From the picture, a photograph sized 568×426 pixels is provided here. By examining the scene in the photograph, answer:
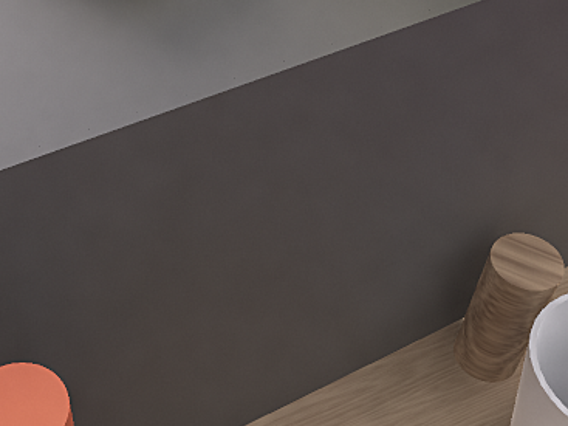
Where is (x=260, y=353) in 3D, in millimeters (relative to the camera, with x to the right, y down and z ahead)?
(-12, 70, 464)

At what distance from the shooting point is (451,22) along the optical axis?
35.4cm

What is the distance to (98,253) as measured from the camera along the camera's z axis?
1.101ft

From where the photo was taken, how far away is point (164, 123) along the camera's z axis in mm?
306

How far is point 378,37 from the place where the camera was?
33.7 cm

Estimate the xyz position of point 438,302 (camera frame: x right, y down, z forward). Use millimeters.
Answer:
(87, 51, 538)

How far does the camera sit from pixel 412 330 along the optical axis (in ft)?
1.79

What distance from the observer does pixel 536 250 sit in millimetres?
497

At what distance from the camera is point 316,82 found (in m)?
0.34

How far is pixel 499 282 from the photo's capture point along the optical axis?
487 mm

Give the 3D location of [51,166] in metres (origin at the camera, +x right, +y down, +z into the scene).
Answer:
(-0.075, -0.015, 0.291)

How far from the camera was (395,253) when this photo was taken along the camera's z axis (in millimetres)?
465
